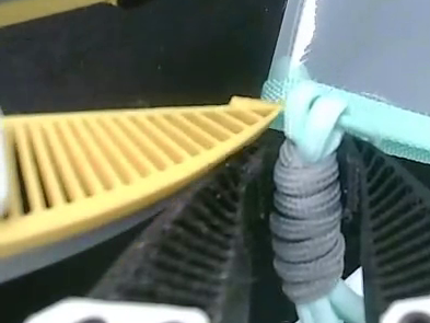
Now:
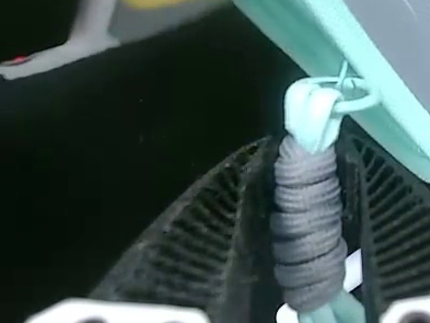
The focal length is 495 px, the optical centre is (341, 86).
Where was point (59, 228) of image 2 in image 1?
[39, 284]
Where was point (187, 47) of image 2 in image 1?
[145, 83]
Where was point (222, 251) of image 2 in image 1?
on the gripper
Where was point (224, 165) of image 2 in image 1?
on the gripper
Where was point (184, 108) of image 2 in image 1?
hidden
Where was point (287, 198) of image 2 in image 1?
moved
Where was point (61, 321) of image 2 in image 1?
on the gripper
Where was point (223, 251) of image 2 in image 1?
on the gripper
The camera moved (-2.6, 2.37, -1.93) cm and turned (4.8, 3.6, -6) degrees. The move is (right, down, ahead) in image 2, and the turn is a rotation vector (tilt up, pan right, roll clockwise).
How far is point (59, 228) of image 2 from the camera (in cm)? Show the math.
Match in image 1: (39, 284)
Lens distortion: small
With the camera's turn undone = (39, 284) rotated by (-4.8, -3.6, 6) degrees = (-41, 306)
Shift in x = -41 - 59 = -100 px
Pixels from centre = -41 - 341 = -382 px
Depth = (focal length * move right - pixels from centre * move ahead) / shift = (495 * (-2.6) - (-382) * (-1.93)) / (-100) = (-1287 - 737.26) / (-100) = -2024.26 / (-100) = 20.2 cm
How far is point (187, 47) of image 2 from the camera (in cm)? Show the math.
Match in image 1: (145, 83)
Lens distortion: small
With the camera's turn undone = (145, 83) rotated by (-4.8, -3.6, 6) degrees = (107, 102)
Shift in x = 107 - 187 = -80 px
Pixels from centre = 107 - 341 = -234 px
Depth = (focal length * move right - pixels from centre * move ahead) / shift = (495 * (-2.6) - (-234) * (-1.93)) / (-80) = (-1287 - 451.62) / (-80) = -1738.62 / (-80) = 21.7 cm
